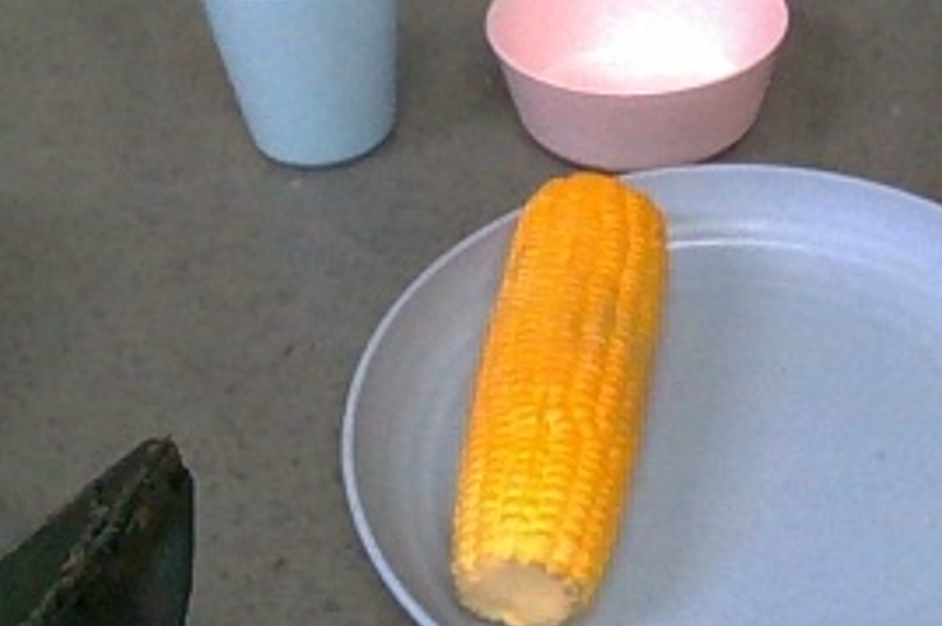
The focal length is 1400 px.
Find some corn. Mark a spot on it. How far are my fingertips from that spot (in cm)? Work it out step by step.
Where the fingertips would meet: at (758, 472), depth ≈ 10.0 cm
Corn: at (565, 393), depth ≈ 37.6 cm
Ahead = object depth − fingertip depth = 37.6 − 10.0 = 27.6 cm
Right of the fingertips ≈ -3.0 cm
Down from the fingertips ≈ 4.1 cm
Total distance = √(ahead² + right² + down²) = √(27.6² + (-3.0)² + 4.1²) = 28.1 cm
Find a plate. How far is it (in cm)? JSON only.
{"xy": [929, 494], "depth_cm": 39.7}
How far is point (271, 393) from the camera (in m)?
0.45
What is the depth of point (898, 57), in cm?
62.3
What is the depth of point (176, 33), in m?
0.65
